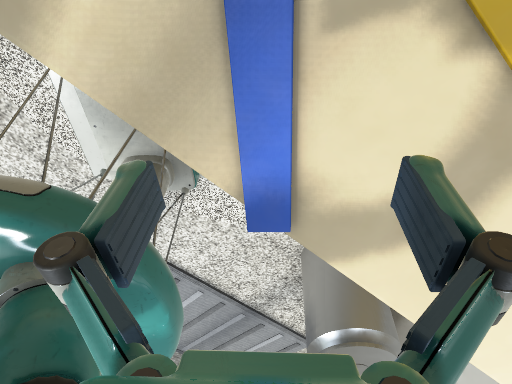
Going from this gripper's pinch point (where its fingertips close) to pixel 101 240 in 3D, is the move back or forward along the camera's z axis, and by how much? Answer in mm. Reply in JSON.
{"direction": "back", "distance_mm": 38}

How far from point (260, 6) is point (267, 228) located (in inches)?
8.75

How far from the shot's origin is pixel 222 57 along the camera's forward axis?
27.1 cm

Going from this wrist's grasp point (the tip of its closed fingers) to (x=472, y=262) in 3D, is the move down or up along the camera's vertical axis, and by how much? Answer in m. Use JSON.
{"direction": "down", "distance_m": 0.022}

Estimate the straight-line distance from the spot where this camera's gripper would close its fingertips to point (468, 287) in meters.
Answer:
0.077

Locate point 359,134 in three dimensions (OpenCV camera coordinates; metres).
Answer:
(0.096, -0.054, 0.307)

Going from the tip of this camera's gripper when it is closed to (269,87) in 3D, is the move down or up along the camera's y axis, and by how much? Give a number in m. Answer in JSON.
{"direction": "up", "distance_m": 0.082}

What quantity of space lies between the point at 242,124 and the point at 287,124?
0.131 feet

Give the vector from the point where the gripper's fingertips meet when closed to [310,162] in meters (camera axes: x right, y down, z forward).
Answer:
(0.047, -0.025, 0.194)

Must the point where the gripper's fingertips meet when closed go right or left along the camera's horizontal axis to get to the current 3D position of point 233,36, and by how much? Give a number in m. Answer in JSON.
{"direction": "left", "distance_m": 0.025}

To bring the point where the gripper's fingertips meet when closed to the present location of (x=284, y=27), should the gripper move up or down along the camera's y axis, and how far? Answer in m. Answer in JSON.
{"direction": "up", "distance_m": 0.117}

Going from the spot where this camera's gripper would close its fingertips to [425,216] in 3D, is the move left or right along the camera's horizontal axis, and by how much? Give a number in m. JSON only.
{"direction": "right", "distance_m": 0.046}

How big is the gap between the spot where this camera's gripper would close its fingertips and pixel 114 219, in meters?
0.063

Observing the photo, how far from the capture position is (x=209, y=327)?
7.001 feet

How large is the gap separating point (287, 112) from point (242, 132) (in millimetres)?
45

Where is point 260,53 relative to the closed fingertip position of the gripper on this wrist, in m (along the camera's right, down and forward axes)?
(-0.004, -0.103, 0.120)

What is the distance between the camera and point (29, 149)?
4.472 feet

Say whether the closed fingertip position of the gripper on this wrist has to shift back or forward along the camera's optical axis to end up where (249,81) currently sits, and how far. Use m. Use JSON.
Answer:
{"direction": "forward", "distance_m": 0.134}

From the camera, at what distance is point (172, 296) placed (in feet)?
1.755

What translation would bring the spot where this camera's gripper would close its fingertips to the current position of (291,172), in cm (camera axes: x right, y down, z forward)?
(2.7, -1.5, 19.0)
